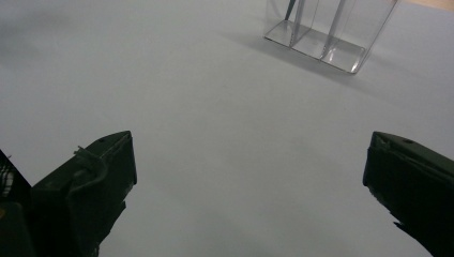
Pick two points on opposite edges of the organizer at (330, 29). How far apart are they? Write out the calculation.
Real span ≈ 13.2 cm
Opposite edges: (265, 36), (377, 36)
Span in the image = 377 − 265 = 112 px
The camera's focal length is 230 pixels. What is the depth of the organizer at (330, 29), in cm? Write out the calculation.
Distance from the camera = focal length × real span / span in the image = 230 × 13.2 / 112 = 27.1 cm
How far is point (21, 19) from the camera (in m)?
0.359
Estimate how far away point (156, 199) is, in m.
0.190
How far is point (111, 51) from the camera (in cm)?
30.8
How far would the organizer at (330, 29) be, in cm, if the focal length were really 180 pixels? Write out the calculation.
Distance from the camera = focal length × real span / span in the image = 180 × 13.2 / 112 = 21.2 cm
